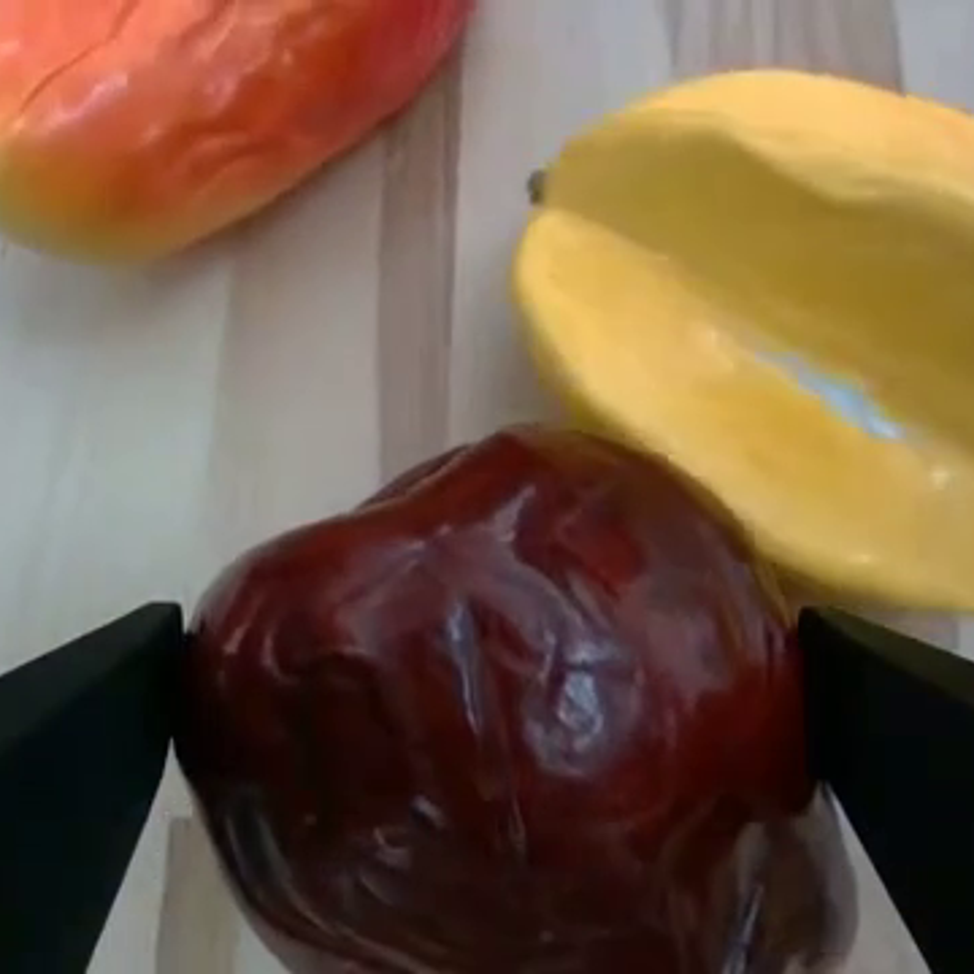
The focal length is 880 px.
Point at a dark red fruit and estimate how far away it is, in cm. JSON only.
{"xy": [496, 710], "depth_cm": 8.1}
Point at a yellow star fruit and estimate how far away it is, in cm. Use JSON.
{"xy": [886, 380], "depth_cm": 10.8}
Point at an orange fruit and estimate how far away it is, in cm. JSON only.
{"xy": [179, 109], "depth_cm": 12.8}
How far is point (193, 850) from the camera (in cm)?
13.9
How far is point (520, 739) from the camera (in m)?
0.081
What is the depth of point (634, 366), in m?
0.118
